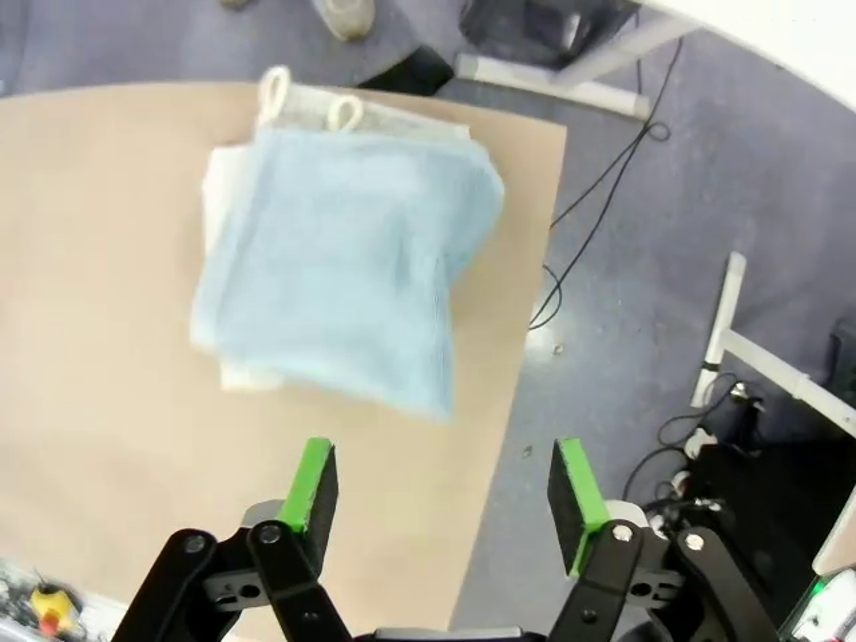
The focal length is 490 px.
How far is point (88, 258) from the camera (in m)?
0.333
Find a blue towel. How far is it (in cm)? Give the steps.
Position in the image: (352, 230)
Edge pixels: (316, 383), (376, 135)
Size in pixels = sqrt((376 - 316)^2 + (383 - 135)^2) = 255 px
Real size: about 15.4 cm
Depth = focal length * real size / size in pixels = 490 * 15.4 / 255 = 29.6 cm
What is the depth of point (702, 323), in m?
1.330
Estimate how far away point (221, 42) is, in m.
1.028
